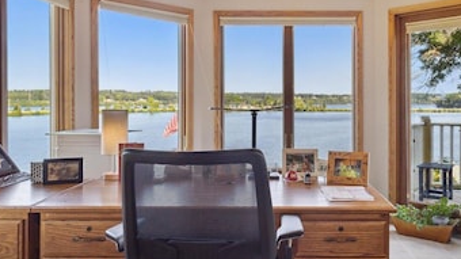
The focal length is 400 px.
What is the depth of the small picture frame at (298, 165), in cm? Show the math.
Edges: (283, 164), (317, 164)
Physical size ≈ 19.1 cm
Size in the image = 317 − 283 = 34 px
Depth = focal length × physical size / size in the image = 400 × 19.1 / 34 = 224.7 cm
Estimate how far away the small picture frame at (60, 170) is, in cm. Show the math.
Edges: (42, 171), (83, 170)
Physical size ≈ 22.6 cm
Size in the image = √((83 − 42)² + (171 − 170)²) = 41 px
Depth = focal length × physical size / size in the image = 400 × 22.6 / 41 = 220.5 cm
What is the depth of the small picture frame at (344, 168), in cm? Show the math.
Edges: (326, 169), (368, 169)
Physical size ≈ 22.4 cm
Size in the image = 368 − 326 = 42 px
Depth = focal length × physical size / size in the image = 400 × 22.4 / 42 = 213.3 cm
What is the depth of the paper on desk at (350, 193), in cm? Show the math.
Edges: (321, 193), (371, 194)
Physical size ≈ 24.0 cm
Size in the image = √((371 − 321)² + (194 − 193)²) = 50 px
Depth = focal length × physical size / size in the image = 400 × 24.0 / 50 = 192.0 cm
